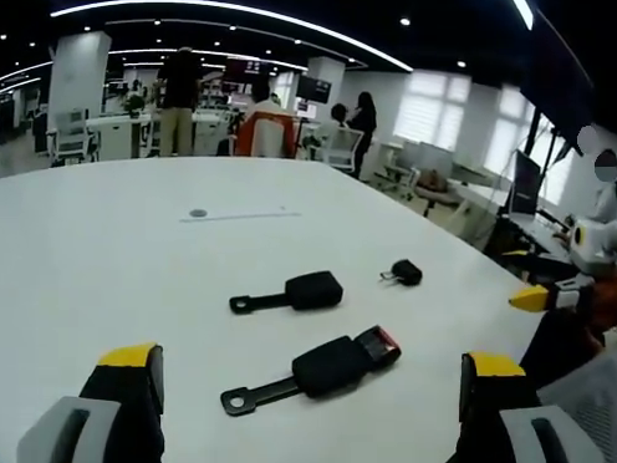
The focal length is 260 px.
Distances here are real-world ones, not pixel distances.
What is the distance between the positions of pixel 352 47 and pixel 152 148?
4.483 meters

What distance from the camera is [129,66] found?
4202 millimetres

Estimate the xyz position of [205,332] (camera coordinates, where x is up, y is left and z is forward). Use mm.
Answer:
(-118, 120, 278)

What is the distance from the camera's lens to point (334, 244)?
1.782ft

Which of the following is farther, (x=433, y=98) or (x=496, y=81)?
(x=433, y=98)

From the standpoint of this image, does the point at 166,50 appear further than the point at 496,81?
Yes

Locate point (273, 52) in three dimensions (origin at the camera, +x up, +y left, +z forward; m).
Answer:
(4.493, 0.903, 5.532)

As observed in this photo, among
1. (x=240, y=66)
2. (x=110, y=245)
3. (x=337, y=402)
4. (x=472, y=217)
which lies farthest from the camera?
(x=240, y=66)

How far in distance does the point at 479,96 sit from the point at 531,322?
4738 millimetres

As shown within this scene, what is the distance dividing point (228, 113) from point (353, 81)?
4294 mm

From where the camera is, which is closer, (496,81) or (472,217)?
(472,217)

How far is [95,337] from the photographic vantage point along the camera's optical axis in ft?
0.699

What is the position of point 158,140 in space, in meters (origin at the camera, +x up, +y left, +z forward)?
(1.016, 1.666, 2.479)

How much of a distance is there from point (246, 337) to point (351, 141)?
10.559 ft

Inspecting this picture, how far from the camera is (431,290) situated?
0.450 meters

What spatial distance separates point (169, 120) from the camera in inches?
88.84

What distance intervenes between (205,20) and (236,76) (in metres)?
2.324

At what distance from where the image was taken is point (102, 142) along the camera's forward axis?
6.924 feet

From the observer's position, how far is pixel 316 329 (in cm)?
32.1

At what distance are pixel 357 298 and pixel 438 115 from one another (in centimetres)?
505.3

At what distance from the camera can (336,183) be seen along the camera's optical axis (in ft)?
3.318

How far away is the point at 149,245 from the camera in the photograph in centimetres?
40.4

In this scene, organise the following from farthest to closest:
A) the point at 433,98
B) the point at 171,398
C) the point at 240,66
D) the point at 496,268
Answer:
the point at 433,98 > the point at 240,66 > the point at 496,268 > the point at 171,398
